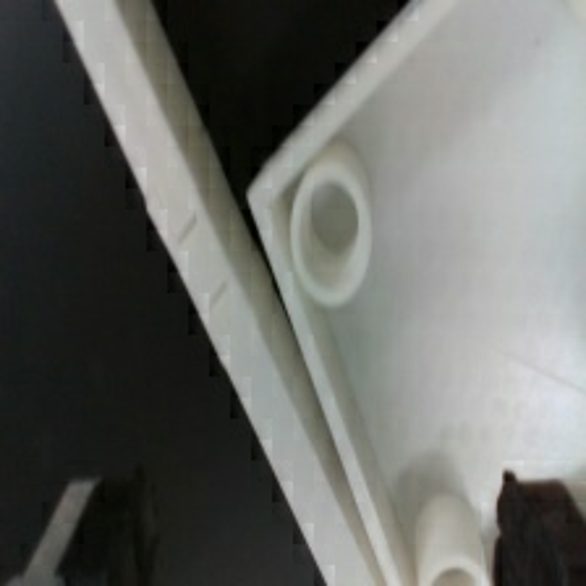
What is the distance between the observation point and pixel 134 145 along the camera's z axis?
172mm

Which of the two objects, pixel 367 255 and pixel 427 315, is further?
pixel 427 315

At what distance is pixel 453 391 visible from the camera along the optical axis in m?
0.199

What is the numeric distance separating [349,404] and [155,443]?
0.114 meters

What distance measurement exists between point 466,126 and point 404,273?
0.044 meters

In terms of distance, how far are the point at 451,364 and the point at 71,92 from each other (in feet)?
0.644

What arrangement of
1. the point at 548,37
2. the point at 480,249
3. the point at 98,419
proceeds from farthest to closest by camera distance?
the point at 98,419 → the point at 480,249 → the point at 548,37

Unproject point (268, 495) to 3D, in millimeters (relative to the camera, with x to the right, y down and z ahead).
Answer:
(-16, 65, 231)

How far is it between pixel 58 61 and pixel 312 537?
176mm

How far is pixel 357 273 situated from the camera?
0.169 metres

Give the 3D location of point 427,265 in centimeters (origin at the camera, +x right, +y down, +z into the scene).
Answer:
(5.9, -0.6, 18.8)

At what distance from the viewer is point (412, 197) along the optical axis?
18.3 centimetres

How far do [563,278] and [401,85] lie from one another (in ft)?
0.282

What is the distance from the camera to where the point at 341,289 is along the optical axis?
17.1cm

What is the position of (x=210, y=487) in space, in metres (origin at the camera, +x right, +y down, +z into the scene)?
(-0.050, 0.064, 0.237)

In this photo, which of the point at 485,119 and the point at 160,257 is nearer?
the point at 485,119

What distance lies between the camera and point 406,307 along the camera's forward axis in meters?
0.194

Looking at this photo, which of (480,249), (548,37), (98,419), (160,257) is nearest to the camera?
(548,37)

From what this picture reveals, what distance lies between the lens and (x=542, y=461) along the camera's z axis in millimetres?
200

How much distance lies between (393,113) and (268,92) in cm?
5.6

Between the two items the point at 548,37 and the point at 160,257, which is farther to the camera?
the point at 160,257

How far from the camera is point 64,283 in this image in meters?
0.224

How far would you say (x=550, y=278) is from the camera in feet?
0.596
